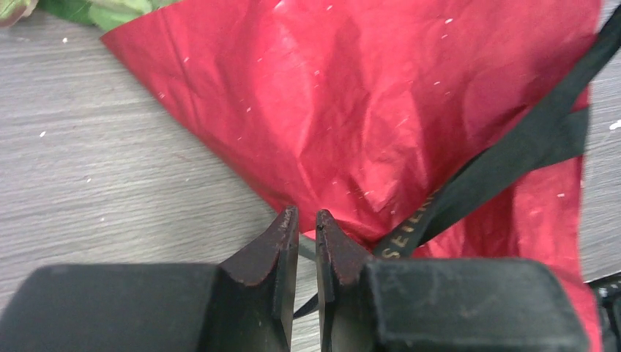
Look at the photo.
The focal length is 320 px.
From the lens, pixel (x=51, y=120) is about 226 millimetres away.
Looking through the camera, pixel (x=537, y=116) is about 184 millimetres away.
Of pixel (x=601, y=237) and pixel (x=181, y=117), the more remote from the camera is pixel (x=601, y=237).
